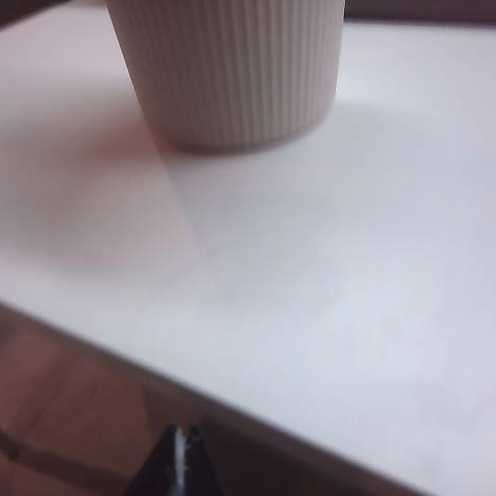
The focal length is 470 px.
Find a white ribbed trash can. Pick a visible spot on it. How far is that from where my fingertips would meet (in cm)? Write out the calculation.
Where the fingertips would meet: at (180, 429), depth ≈ 9.6 cm
White ribbed trash can: at (228, 72), depth ≈ 35.9 cm
Forward = object depth - fingertip depth = 35.9 - 9.6 = 26.3 cm
Right of the fingertips ≈ 1.3 cm
Down from the fingertips ≈ -17.0 cm
Distance = √(forward² + right² + down²) = √(26.3² + 1.3² + (-17.0)²) = 31.3 cm
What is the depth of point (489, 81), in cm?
44.8
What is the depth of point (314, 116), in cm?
42.1
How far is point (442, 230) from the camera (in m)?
0.303
